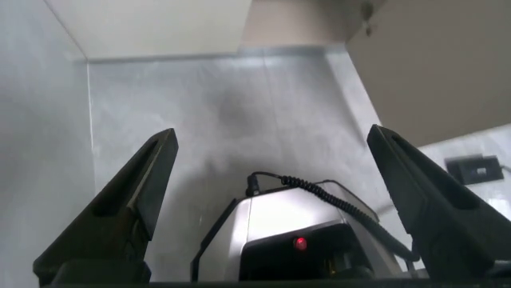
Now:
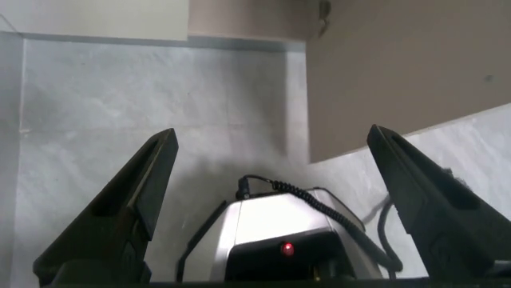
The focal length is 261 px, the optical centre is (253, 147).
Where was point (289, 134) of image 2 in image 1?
[334, 134]
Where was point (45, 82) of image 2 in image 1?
[108, 102]
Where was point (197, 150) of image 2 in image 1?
[251, 156]
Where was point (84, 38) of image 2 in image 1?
[139, 58]
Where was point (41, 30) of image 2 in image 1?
[108, 55]
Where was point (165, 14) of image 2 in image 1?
[222, 29]
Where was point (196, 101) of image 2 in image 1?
[245, 109]
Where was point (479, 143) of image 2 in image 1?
out of view
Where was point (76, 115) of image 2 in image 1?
[138, 131]
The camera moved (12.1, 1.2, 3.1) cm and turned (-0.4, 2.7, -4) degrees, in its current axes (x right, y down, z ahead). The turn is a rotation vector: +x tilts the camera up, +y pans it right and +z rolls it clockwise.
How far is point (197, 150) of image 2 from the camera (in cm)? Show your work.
Match in image 1: (251, 156)
Lens distortion: small
Corrected for the turn = (251, 156) rotated by (0.4, -2.7, 4) degrees = (238, 154)
Shift in x = 238 - 197 = 41 px
Pixels from centre = 238 - 253 = -15 px
Depth = (focal length * move right - pixels from centre * move ahead) / shift = (261 * 12.1 - (-15) * 3.1) / 41 = (3158.1 - (-46.5)) / 41 = 3204.6 / 41 = 78.2 cm
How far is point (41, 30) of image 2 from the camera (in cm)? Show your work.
Match in image 1: (108, 55)
Lens distortion: small
Corrected for the turn = (108, 55) rotated by (0.4, -2.7, 4) degrees = (98, 40)
Shift in x = 98 - 41 = 57 px
Pixels from centre = 98 - 253 = -155 px
Depth = (focal length * move right - pixels from centre * move ahead) / shift = (261 * 12.1 - (-155) * 3.1) / 57 = (3158.1 - (-480.5)) / 57 = 3638.6 / 57 = 63.8 cm
